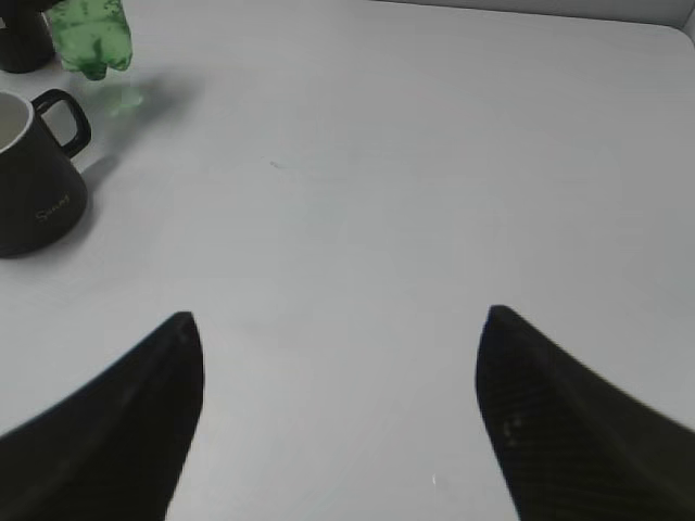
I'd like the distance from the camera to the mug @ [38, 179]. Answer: 14.5 inches
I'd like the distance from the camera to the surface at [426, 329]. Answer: 14.2 inches
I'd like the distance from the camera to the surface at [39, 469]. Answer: 2.6 inches
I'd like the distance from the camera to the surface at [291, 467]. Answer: 12.0 inches
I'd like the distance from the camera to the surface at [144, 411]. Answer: 3.5 inches
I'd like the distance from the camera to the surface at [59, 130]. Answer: 18.9 inches
